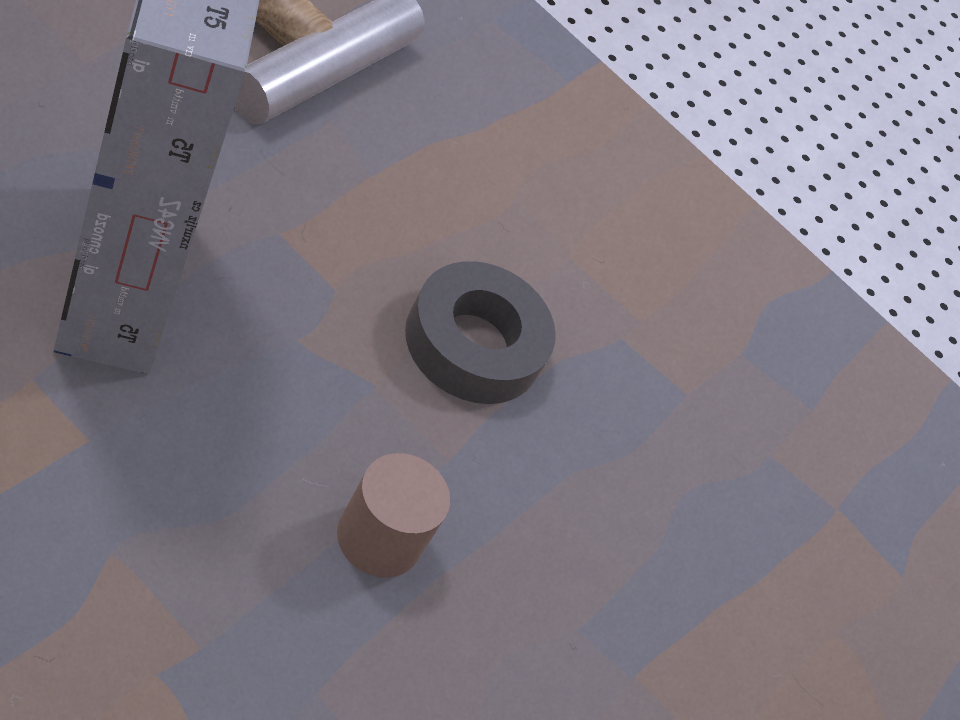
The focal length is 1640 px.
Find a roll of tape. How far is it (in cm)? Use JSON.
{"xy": [471, 360], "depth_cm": 70.4}
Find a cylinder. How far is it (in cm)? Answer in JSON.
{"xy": [393, 515], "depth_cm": 62.5}
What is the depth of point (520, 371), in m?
0.710
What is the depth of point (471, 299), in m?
0.734
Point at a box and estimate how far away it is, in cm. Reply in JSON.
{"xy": [153, 175], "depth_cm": 57.4}
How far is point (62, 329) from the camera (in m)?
0.646
